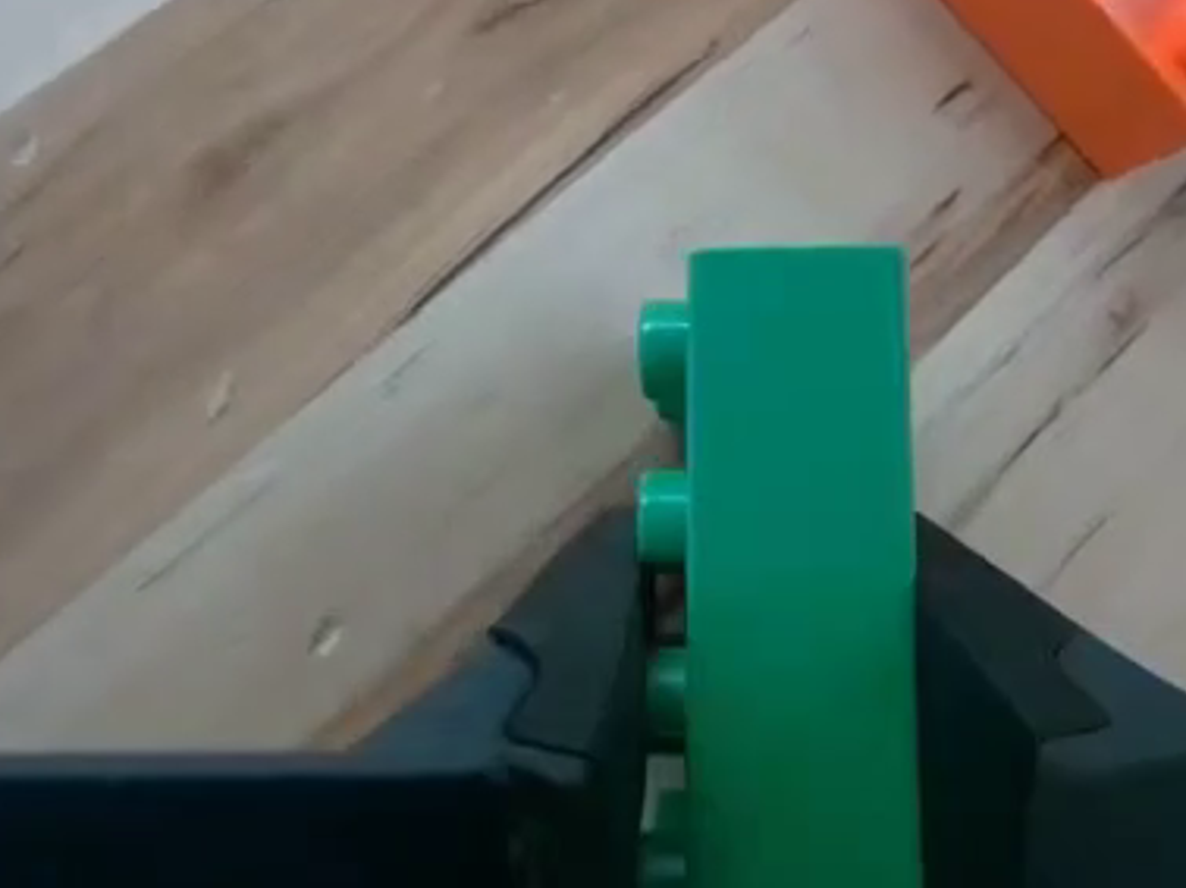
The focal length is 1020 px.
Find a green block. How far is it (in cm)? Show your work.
Position in the image: (779, 340)
Edge pixels: (689, 595), (912, 591)
Size in the image = √((912 − 689)² + (595 − 591)²) = 223 px
Real size ≈ 1.9 cm
Distance = focal length × real size ÷ size in the image = 1020 × 1.9 ÷ 223 = 8.7 cm
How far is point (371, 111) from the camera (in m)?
0.12
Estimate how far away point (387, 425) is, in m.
0.11
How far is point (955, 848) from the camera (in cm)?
7.4
